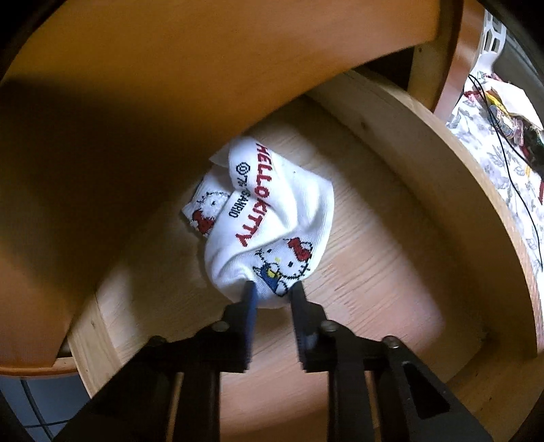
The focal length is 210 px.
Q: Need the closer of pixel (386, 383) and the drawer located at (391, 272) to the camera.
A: pixel (386, 383)
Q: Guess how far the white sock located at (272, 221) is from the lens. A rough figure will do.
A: 117 mm
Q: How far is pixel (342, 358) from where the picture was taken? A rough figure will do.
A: 60 mm
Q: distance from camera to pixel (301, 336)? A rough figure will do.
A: 76 mm
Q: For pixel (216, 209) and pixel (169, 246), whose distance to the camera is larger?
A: pixel (169, 246)
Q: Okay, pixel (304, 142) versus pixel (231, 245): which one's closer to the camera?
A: pixel (231, 245)
